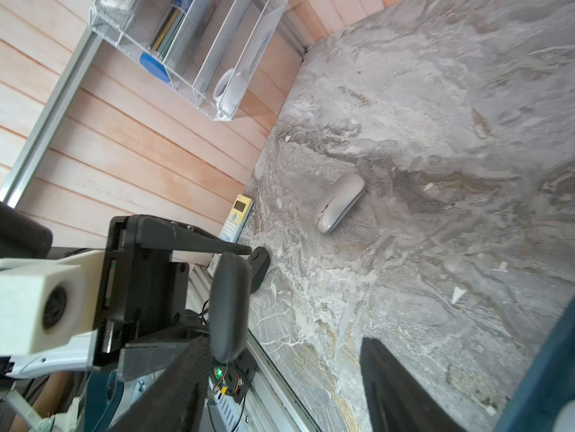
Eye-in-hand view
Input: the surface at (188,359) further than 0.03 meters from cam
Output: Yes.
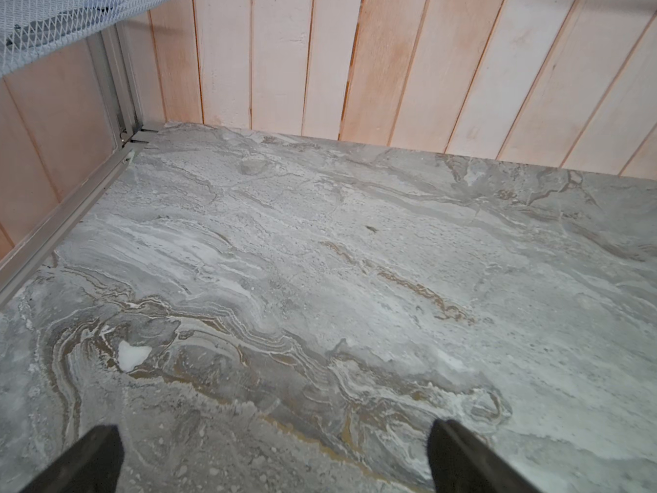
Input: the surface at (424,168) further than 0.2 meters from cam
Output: Yes.
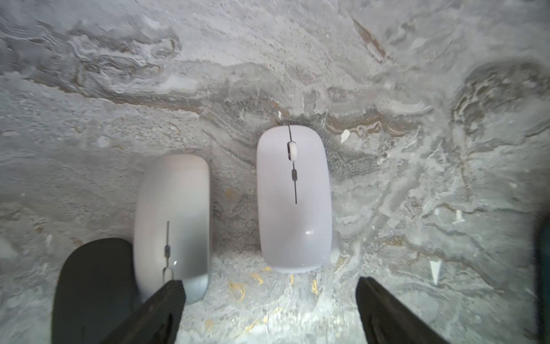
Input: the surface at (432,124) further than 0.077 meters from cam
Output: Yes.
